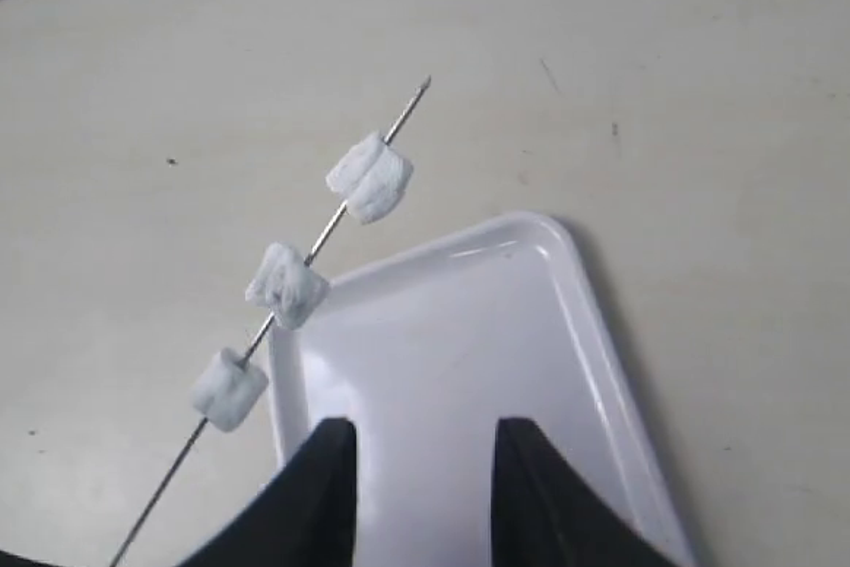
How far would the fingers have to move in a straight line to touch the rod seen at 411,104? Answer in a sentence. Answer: I'd put it at 37 cm.
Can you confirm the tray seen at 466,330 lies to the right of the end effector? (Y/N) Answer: Y.
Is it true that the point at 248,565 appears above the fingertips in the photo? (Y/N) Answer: N.
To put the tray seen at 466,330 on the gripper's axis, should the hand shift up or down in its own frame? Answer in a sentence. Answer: Shift down.
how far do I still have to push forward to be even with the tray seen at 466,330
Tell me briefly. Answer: 26 cm from the fingertips.
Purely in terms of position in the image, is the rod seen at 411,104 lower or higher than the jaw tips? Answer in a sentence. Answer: The rod seen at 411,104 is higher in the image.
